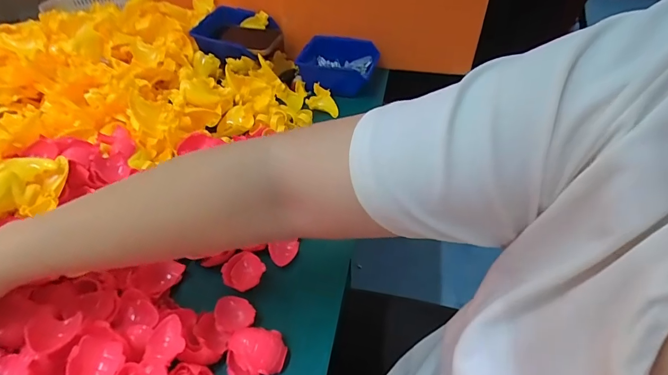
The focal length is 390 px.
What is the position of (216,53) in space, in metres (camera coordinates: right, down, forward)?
(-0.223, -0.253, 0.738)

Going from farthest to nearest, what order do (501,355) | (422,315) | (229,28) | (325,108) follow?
(229,28)
(325,108)
(422,315)
(501,355)

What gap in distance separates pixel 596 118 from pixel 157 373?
352mm

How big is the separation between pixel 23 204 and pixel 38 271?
0.122 meters

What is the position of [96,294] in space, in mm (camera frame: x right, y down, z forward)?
(-227, 102, 373)

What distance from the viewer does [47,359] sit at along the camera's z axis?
1.036 feet

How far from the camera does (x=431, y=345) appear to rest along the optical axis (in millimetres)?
492

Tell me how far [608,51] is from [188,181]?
0.259 metres

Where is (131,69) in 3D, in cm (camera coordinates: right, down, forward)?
(-33.3, -19.4, 64.0)

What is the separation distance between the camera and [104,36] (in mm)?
630

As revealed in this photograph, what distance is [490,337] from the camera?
0.226m

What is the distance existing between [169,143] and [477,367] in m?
0.462

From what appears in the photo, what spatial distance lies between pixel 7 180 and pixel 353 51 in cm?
57.7

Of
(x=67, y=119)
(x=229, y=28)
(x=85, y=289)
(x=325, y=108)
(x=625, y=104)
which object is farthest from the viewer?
(x=229, y=28)

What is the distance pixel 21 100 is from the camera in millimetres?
592

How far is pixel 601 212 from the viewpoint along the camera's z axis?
176 mm

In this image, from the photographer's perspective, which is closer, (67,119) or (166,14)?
(67,119)

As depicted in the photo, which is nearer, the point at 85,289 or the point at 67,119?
the point at 85,289

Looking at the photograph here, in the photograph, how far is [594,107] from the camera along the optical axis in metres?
0.178

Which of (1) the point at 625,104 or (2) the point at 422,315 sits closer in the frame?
(1) the point at 625,104

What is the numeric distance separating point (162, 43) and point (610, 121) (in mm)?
733

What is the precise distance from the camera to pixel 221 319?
392 mm

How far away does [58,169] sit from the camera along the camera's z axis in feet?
1.348
